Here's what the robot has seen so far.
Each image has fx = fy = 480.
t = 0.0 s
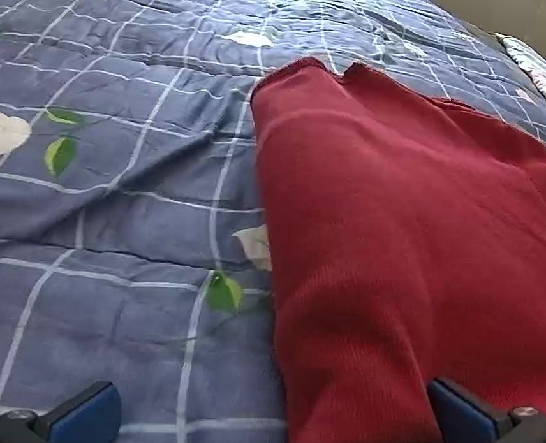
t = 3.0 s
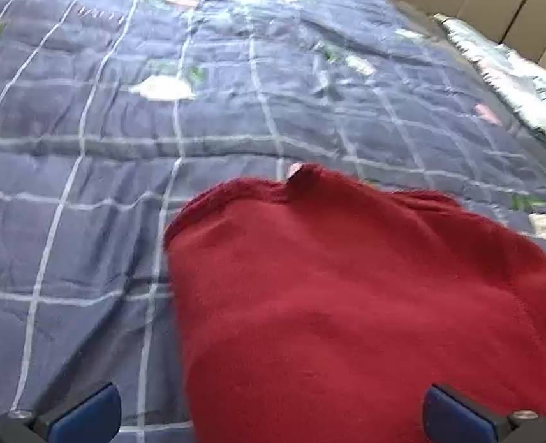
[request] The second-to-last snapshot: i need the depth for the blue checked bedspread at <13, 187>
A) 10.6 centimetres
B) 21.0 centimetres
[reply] B
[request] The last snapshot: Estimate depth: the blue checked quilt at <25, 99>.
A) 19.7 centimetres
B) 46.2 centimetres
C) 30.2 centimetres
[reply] C
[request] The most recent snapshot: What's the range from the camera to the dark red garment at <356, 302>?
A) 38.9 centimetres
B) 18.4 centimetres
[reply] B
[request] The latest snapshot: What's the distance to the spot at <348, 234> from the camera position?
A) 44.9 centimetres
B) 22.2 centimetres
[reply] B
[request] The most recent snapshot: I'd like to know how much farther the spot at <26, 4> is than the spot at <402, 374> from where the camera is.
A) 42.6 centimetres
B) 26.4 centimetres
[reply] B
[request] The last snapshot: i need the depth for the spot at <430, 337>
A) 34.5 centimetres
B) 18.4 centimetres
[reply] B
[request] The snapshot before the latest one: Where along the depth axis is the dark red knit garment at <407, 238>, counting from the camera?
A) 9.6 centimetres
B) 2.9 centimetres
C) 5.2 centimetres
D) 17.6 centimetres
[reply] D
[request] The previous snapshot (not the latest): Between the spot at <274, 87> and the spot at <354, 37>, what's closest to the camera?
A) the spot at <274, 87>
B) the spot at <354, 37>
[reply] A
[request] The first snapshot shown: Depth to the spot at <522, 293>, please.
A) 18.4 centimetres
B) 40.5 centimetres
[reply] A
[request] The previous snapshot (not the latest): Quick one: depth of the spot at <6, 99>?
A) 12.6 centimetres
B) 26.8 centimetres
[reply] B
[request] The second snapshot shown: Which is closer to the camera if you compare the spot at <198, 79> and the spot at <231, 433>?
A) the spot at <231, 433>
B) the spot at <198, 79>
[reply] A
